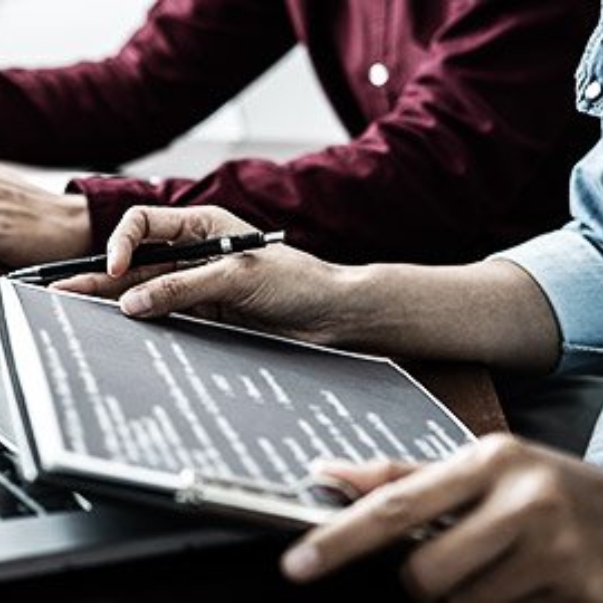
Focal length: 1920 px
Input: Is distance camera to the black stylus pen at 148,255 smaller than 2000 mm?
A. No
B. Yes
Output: B
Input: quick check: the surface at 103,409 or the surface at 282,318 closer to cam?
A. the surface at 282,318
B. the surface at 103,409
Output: B
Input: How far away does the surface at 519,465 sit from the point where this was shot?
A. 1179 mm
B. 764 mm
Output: B
